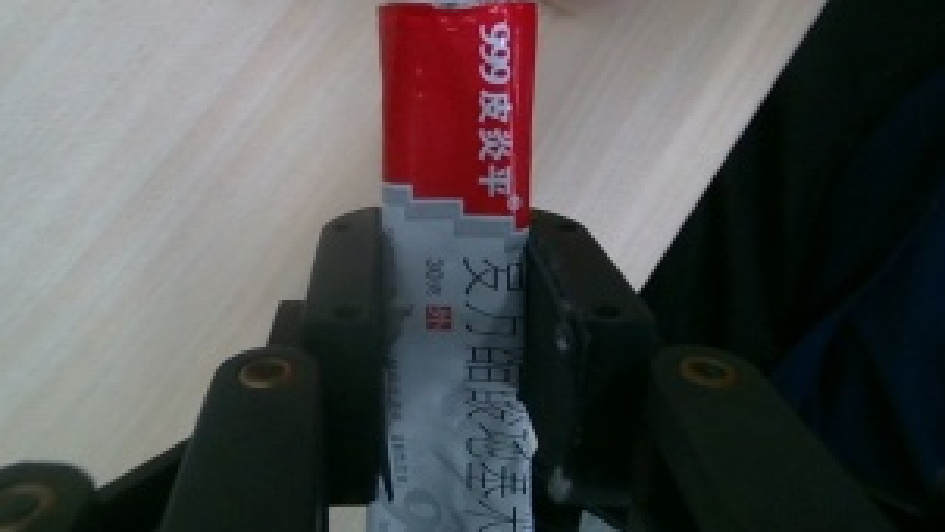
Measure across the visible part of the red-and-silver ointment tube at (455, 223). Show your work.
Real size: about 2.0 cm
Opposite edges: (386, 223), (527, 223)
Size in pixels = 527 - 386 = 141 px
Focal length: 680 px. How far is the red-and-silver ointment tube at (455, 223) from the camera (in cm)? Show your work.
Distance = focal length * real size / size in pixels = 680 * 2.0 / 141 = 9.6 cm
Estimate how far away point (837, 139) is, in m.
0.334
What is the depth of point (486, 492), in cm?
9.4
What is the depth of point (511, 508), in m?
0.094
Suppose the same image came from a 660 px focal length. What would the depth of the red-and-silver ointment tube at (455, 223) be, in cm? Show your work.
Distance = focal length * real size / size in pixels = 660 * 2.0 / 141 = 9.4 cm
